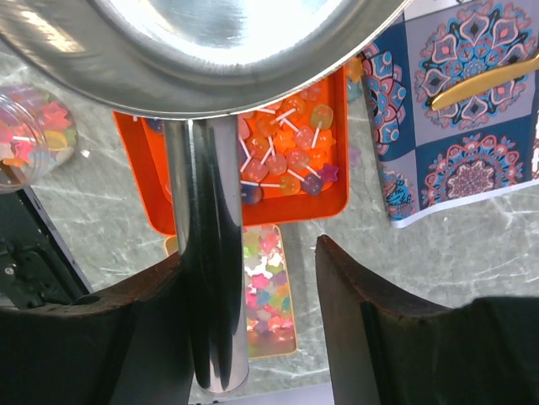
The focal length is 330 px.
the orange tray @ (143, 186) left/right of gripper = left
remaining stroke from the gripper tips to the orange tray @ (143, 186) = 11.5cm
